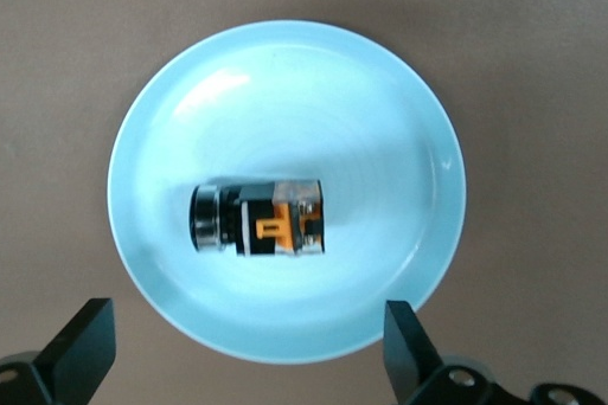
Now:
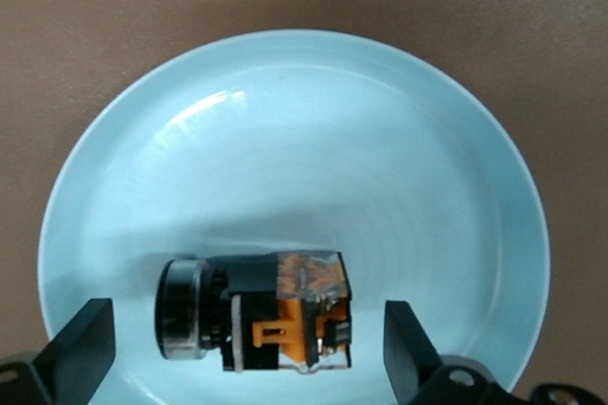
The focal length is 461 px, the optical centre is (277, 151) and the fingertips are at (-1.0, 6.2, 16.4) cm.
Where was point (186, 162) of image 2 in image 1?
[208, 117]
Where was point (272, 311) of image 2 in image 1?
[269, 213]
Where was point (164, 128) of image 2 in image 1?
[191, 93]
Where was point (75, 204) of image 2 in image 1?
[132, 147]
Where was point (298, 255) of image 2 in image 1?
[289, 182]
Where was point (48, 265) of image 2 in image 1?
[114, 191]
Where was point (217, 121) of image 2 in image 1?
[230, 86]
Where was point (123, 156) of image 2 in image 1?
[164, 113]
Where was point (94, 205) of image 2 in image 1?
[144, 149]
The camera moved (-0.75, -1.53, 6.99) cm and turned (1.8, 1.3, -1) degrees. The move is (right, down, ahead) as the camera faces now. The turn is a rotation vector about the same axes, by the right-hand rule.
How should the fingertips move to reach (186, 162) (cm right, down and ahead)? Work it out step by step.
In image 1: (208, 117)
Lens distortion: small
Corrected for the turn = (208, 117) rotated by (-1.8, -1.3, 1) degrees = (198, 130)
Disparity in y = 130 - 162 = -32 px
Pixels from centre = 130 - 151 = -21 px
Depth = (focal length * move down - pixels from centre * move ahead) / disparity = (461 * (-1.53) - (-21) * 6.99) / (-32) = (-705.33 - (-146.79)) / (-32) = -558.54 / (-32) = 17.5 cm
Right of the camera = (x - centre x) * depth / focal length = (186 - 277) * 17.5 / 461 = -3.5 cm
Down from the camera = (y - centre y) * depth / focal length = (162 - 151) * 17.5 / 461 = 0.4 cm
Offset = (right, down, depth) - fingertips = (-3.5, 0.4, 17.5) - (-1.0, 6.2, 16.4) = (-2.5, -5.8, 1.1) cm
Between the fingers? no
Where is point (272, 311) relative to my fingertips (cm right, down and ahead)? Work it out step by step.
In image 1: (269, 213)
Lens distortion: small
Corrected for the turn = (269, 213) rotated by (-1.8, -1.3, 1) degrees = (257, 228)
Disparity in y = 228 - 311 = -83 px
Pixels from centre = 228 - 151 = 77 px
Depth = (focal length * move down - pixels from centre * move ahead) / disparity = (461 * (-1.53) - 77 * 6.99) / (-83) = (-705.33 - 538.23) / (-83) = -1243.56 / (-83) = 15.0 cm
Right of the camera = (x - centre x) * depth / focal length = (272 - 277) * 15.0 / 461 = -0.2 cm
Down from the camera = (y - centre y) * depth / focal length = (311 - 151) * 15.0 / 461 = 5.2 cm
Offset = (right, down, depth) - fingertips = (-0.2, 5.2, 15.0) - (-1.0, 6.2, 16.4) = (0.8, -1.0, -1.4) cm
Between the fingers? maybe
